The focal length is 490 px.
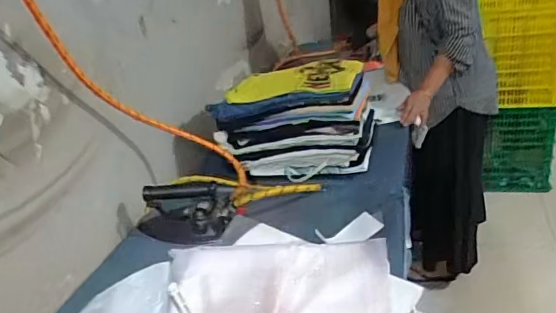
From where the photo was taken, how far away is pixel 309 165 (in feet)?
4.146

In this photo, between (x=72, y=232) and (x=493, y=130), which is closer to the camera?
(x=72, y=232)

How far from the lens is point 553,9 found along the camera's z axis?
215.4 centimetres

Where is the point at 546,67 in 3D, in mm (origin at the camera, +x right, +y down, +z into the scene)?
(1163, -386, 2101)

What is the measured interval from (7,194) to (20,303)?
183 millimetres

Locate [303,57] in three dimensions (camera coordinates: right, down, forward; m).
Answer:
(0.119, -0.461, 2.257)

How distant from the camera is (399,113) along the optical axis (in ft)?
4.938

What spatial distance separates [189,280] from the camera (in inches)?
33.06

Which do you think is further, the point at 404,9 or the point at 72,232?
the point at 404,9

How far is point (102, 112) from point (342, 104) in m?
0.535

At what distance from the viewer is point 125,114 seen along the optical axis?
1014 millimetres

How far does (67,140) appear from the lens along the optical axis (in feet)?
2.983

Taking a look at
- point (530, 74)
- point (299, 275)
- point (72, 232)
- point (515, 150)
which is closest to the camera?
point (299, 275)

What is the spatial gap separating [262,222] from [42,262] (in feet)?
1.370

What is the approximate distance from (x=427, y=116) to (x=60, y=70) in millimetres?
1114

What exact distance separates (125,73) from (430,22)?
939 mm

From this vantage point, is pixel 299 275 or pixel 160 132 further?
pixel 160 132

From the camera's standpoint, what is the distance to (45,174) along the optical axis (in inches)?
33.85

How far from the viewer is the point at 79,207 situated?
0.965 m

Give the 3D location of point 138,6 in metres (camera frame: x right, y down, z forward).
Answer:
(-0.323, -0.347, 1.123)

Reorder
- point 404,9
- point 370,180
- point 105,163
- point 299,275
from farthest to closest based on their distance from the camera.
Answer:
1. point 404,9
2. point 370,180
3. point 105,163
4. point 299,275

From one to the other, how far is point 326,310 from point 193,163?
22.83 inches

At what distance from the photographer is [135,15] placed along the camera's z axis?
3.659 feet
